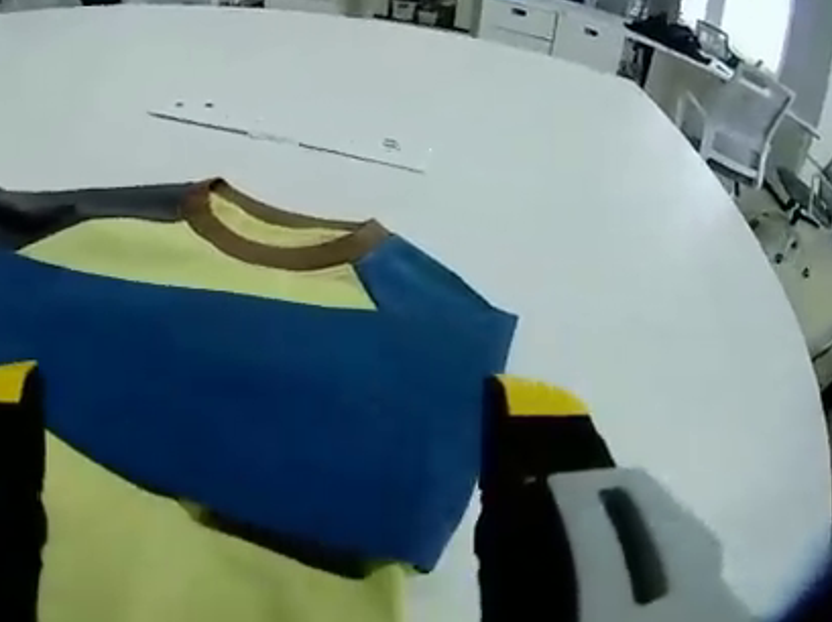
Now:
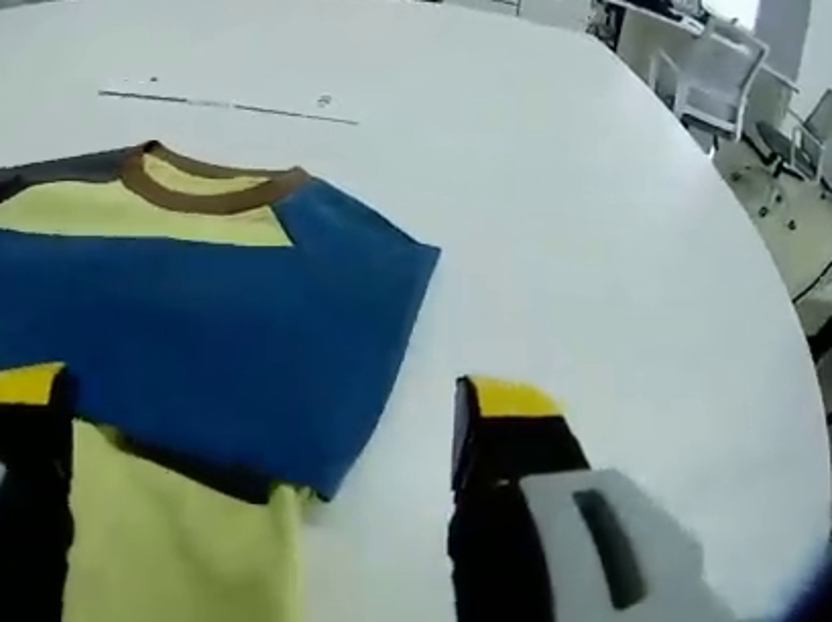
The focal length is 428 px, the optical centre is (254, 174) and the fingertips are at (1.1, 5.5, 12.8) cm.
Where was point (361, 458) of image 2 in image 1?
[458, 531]
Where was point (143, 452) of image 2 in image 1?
[233, 530]
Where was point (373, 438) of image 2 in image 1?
[466, 512]
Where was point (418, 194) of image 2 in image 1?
[479, 240]
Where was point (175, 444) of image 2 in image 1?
[256, 520]
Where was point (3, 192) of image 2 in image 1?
[53, 222]
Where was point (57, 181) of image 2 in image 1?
[117, 217]
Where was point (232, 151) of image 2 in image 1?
[298, 193]
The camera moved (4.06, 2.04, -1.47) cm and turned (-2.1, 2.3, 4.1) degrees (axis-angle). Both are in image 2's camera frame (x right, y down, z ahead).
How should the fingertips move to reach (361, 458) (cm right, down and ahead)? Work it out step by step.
In image 1: (458, 531)
Lens distortion: too large to triangulate
Depth by eye: about 14.0 cm
Right of the camera: about 4.3 cm
Down from the camera: about 11.4 cm
Offset = (right, down, depth) - fingertips = (4.3, 11.4, 14.0) - (1.1, 5.5, 12.8) = (3.2, 5.9, 1.2) cm
Between the fingers? no
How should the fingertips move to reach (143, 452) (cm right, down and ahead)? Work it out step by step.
In image 1: (233, 530)
Lens distortion: too large to triangulate
Depth by eye: about 14.4 cm
Right of the camera: about -4.5 cm
Down from the camera: about 11.3 cm
Offset = (right, down, depth) - fingertips = (-4.5, 11.3, 14.4) - (1.1, 5.5, 12.8) = (-5.6, 5.8, 1.6) cm
Between the fingers? no
